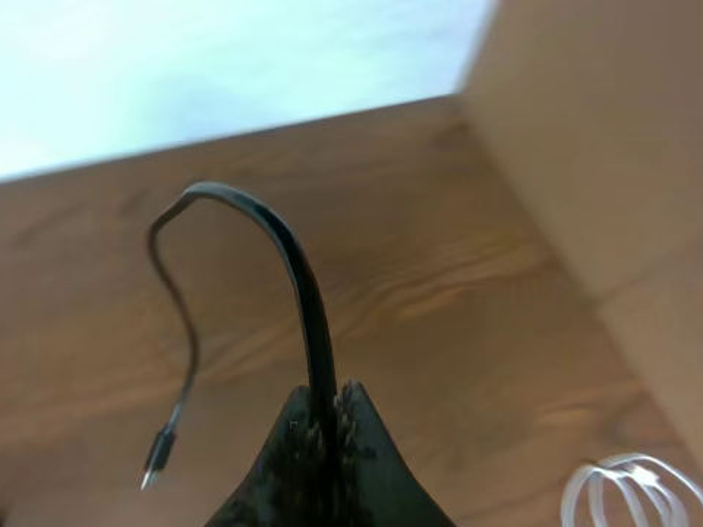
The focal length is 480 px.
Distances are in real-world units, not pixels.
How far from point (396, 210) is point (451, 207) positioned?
0.279 ft

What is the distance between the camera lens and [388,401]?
0.553 m

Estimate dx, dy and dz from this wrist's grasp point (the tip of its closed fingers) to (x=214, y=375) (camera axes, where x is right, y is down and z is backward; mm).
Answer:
(-149, 93, -438)

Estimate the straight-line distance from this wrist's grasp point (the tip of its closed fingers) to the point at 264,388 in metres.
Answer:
0.463

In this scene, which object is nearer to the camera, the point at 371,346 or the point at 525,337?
the point at 371,346

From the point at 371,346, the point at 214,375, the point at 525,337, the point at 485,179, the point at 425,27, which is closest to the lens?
the point at 214,375

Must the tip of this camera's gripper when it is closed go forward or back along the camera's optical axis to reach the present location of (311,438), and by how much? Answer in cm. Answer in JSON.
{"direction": "back", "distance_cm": 2.4}

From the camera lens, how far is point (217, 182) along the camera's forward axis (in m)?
0.662

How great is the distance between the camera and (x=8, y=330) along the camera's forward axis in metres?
0.514

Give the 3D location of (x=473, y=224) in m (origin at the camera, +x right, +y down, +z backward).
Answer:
(0.175, -0.056, -0.699)

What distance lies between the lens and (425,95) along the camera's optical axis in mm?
802

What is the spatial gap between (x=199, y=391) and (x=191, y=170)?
31.7cm

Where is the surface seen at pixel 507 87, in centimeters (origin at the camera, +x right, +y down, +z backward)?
(22.6, -25.8, -70.7)

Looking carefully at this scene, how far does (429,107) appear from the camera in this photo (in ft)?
2.643

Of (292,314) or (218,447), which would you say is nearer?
(218,447)

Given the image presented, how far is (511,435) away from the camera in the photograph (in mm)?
558

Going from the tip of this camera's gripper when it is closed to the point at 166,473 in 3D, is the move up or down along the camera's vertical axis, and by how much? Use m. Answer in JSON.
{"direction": "down", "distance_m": 0.183}

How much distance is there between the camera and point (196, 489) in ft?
1.556

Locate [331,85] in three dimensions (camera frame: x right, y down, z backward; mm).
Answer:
(-30, -262, -698)

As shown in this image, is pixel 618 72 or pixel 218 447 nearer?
pixel 218 447

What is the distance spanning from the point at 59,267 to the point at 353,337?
0.374m

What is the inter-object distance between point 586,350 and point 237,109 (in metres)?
0.569

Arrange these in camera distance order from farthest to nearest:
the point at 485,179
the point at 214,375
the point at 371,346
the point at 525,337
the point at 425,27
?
1. the point at 485,179
2. the point at 425,27
3. the point at 525,337
4. the point at 371,346
5. the point at 214,375

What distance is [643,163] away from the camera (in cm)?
54.6

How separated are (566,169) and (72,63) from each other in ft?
2.043

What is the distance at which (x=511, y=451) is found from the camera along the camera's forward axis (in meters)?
0.550

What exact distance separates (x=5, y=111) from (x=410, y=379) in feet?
1.875
